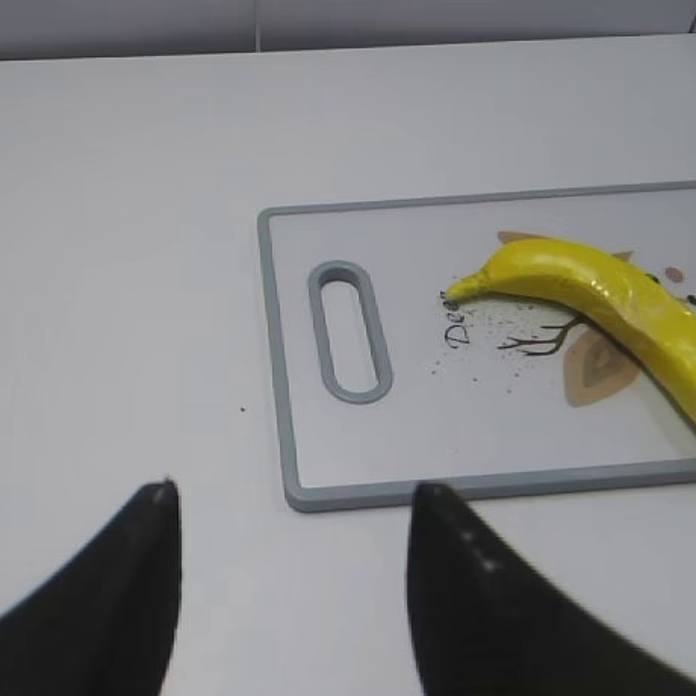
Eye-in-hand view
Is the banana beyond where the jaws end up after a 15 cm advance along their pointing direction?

yes

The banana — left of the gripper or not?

no

